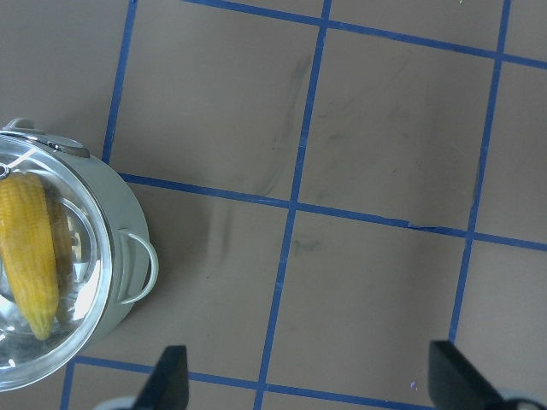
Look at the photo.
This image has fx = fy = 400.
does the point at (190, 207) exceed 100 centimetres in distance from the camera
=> no
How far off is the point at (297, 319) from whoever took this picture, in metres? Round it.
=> 0.51 metres
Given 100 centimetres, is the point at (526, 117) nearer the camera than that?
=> yes
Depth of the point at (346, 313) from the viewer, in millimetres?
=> 515 millimetres
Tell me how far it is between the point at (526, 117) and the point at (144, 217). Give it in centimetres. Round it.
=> 51 centimetres
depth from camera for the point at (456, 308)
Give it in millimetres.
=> 521 millimetres
